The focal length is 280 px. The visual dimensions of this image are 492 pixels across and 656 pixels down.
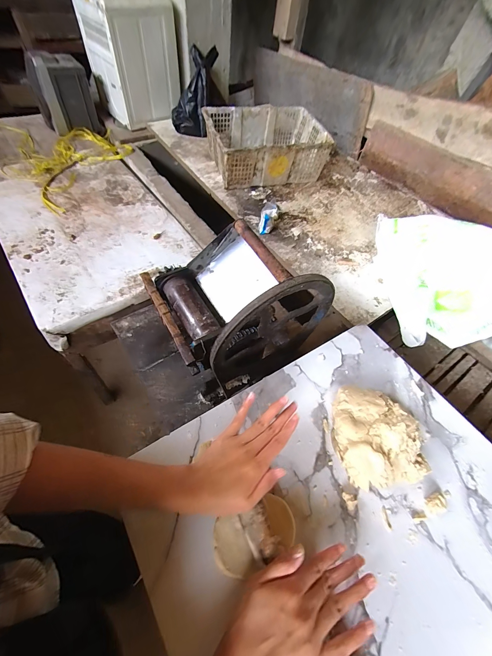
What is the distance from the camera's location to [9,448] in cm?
25.7

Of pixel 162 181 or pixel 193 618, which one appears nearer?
pixel 193 618

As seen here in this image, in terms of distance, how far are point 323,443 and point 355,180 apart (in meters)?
1.26

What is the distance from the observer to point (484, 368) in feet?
3.14

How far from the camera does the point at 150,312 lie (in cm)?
78.2

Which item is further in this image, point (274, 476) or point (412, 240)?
point (412, 240)

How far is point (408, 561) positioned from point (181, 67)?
205.9 centimetres

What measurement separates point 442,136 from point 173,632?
5.280 feet

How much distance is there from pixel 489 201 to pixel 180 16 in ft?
4.92

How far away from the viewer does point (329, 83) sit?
1.31m

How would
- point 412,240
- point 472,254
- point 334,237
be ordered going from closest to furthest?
point 472,254 < point 412,240 < point 334,237

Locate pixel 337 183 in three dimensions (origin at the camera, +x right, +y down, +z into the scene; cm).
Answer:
(40.8, -64.9, 123.7)

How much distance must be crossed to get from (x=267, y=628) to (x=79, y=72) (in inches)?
70.50

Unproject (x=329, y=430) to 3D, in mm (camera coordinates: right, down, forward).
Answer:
(126, 155, 417)

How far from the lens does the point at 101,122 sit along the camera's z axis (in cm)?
148.7

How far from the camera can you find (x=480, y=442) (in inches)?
16.76

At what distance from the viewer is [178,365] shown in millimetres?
704

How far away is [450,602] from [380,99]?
5.310 feet

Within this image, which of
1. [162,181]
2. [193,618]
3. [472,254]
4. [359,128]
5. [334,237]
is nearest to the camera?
[193,618]

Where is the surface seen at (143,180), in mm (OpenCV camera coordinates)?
(-427, -616, 1153)

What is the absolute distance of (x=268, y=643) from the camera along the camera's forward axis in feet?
0.81

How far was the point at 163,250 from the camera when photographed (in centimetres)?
95.4

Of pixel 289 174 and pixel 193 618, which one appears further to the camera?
pixel 289 174
